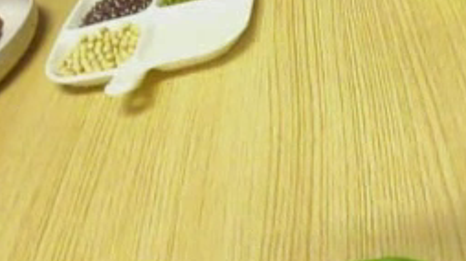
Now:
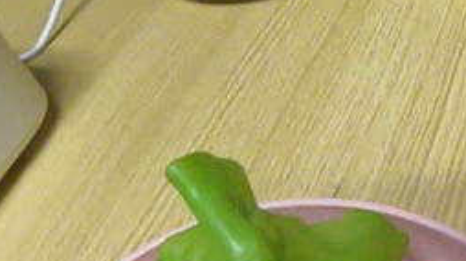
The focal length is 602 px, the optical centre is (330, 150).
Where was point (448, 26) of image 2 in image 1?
[66, 129]
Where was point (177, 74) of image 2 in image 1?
out of view
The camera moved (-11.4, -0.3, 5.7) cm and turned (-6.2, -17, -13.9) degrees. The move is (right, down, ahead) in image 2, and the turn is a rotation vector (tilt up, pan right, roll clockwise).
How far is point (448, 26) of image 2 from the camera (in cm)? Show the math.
In image 1: (66, 129)
Lens distortion: too large to triangulate
Depth: about 33.3 cm
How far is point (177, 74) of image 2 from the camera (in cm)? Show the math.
In image 1: out of view, so can't triangulate
Depth: about 36.7 cm
